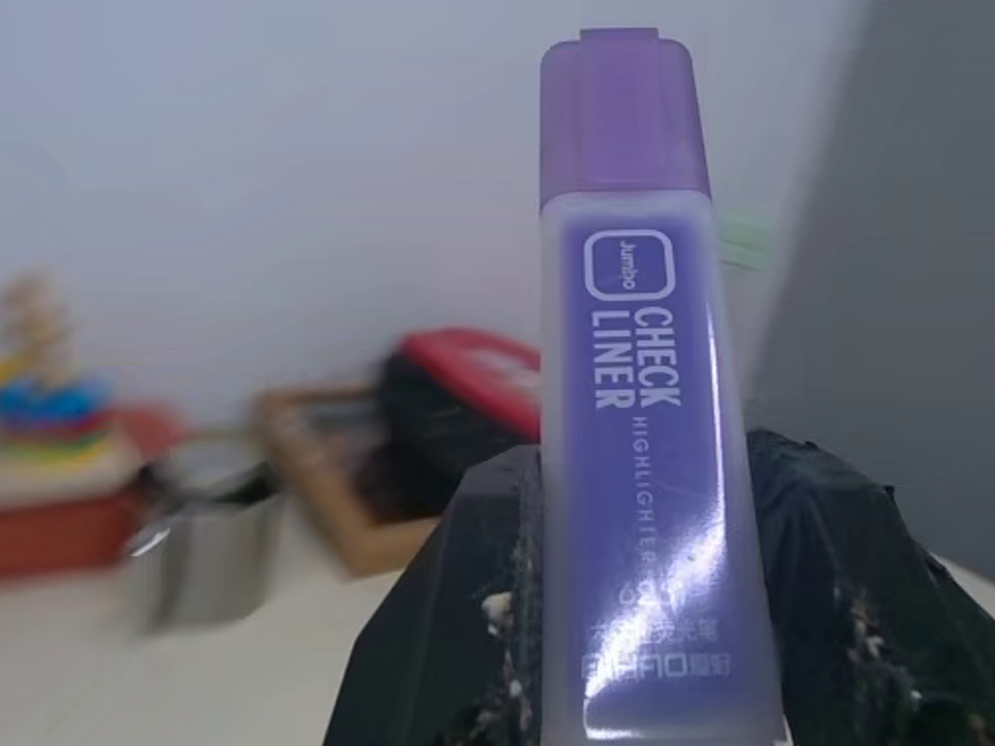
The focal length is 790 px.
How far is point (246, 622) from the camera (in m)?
0.461
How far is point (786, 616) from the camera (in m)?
0.082
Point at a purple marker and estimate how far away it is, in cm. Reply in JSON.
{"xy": [663, 693], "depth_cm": 8.1}
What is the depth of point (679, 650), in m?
0.082
